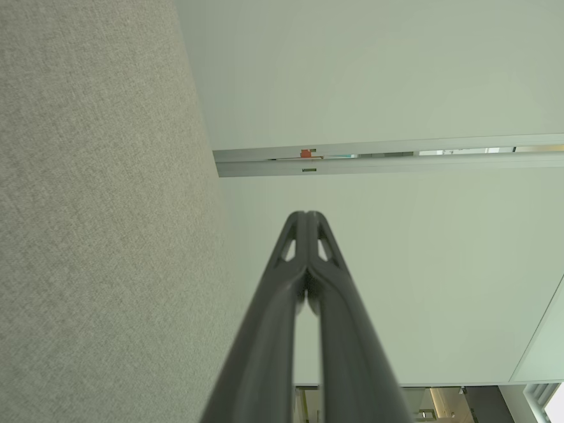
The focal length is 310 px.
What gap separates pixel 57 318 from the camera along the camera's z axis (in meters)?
0.175

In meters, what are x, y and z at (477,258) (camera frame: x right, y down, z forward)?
(0.558, 0.134, 0.860)

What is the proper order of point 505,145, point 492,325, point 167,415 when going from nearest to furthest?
point 167,415 → point 505,145 → point 492,325

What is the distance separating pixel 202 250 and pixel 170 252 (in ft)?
0.243

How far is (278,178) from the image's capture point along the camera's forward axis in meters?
0.787

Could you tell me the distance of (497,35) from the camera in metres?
0.566

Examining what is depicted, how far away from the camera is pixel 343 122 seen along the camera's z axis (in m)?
0.694

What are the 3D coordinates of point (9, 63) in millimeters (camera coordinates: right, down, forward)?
(-132, -72, 149)

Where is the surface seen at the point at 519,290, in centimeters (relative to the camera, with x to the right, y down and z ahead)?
(72.3, 24.1, 90.9)

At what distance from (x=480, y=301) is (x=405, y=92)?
0.714 m

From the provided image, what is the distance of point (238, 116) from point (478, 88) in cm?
52.0

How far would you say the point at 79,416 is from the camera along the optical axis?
0.188m

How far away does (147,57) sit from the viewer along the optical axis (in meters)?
0.267

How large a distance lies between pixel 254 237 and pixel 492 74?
0.688m

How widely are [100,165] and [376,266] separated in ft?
2.732

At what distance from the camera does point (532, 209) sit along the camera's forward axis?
760 mm

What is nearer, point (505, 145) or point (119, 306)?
point (119, 306)

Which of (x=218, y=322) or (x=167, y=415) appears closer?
(x=167, y=415)

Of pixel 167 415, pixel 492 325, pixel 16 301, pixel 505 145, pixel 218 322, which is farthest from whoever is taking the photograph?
pixel 492 325

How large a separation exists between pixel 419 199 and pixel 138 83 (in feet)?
2.319

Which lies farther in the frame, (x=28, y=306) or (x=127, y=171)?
(x=127, y=171)

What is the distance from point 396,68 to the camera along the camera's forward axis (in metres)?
0.623

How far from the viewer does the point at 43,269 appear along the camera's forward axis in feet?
0.547
